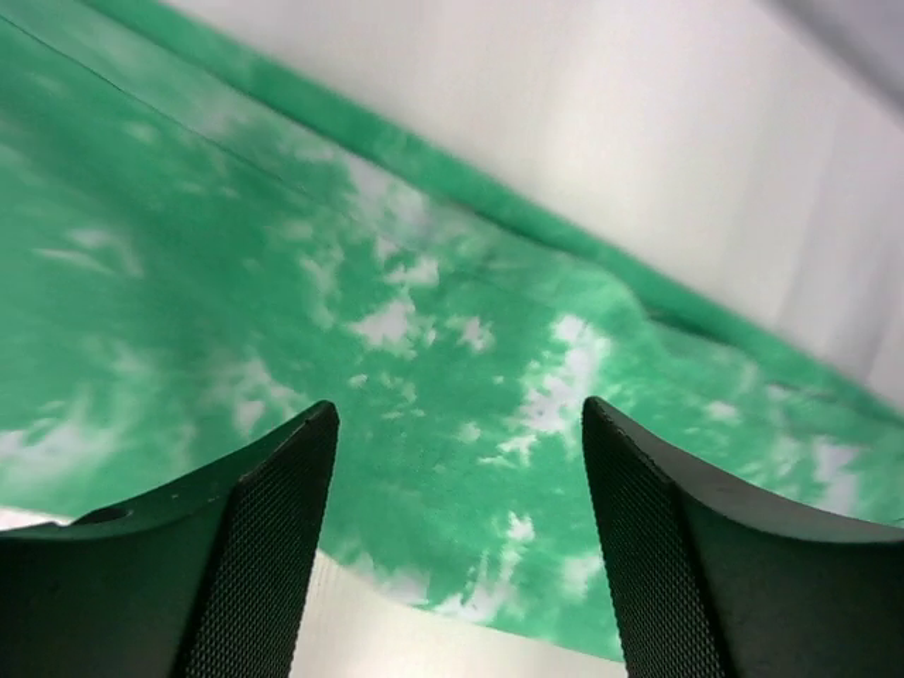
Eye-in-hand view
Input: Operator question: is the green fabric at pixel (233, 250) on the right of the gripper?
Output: No.
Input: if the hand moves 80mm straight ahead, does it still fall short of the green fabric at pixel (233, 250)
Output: No.
